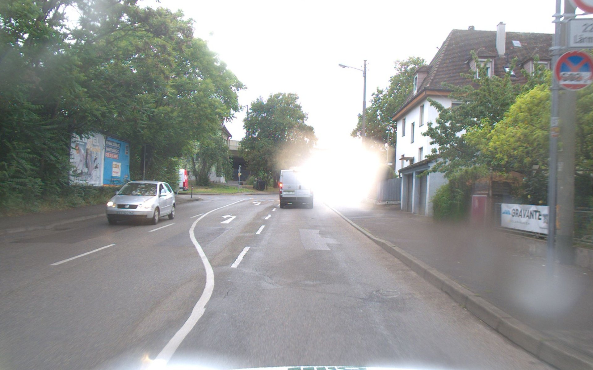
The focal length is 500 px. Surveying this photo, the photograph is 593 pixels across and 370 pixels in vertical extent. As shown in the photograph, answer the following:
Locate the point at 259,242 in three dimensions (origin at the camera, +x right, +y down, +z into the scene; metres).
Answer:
(-1.07, 1.47, 12.71)

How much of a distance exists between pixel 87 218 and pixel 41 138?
3102mm

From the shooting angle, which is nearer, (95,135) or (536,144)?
(536,144)

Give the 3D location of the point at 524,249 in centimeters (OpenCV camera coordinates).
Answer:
(501, 144, 1116)

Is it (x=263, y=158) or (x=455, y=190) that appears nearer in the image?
(x=455, y=190)

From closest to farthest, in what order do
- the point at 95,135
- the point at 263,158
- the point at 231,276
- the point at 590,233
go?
the point at 231,276 → the point at 590,233 → the point at 95,135 → the point at 263,158

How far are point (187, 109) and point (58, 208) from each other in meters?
10.7

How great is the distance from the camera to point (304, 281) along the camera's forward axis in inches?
307

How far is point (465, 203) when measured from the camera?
1559 centimetres

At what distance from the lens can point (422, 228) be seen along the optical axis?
17.3m

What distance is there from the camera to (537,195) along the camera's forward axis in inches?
502

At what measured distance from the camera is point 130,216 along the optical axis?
17.3 metres

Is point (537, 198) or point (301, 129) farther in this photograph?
point (301, 129)

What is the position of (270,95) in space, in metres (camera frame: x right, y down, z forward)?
(-4.69, -12.49, 75.11)

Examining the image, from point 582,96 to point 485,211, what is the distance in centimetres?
469

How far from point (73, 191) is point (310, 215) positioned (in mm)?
10363

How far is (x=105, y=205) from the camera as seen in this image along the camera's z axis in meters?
23.5

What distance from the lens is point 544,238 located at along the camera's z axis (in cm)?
1050

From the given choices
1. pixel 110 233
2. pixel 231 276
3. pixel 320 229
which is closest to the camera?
pixel 231 276

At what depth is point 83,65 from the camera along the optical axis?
688 inches

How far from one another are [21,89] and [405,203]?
2030 cm

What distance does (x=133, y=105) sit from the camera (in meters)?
24.1

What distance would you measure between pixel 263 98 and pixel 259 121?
155 inches
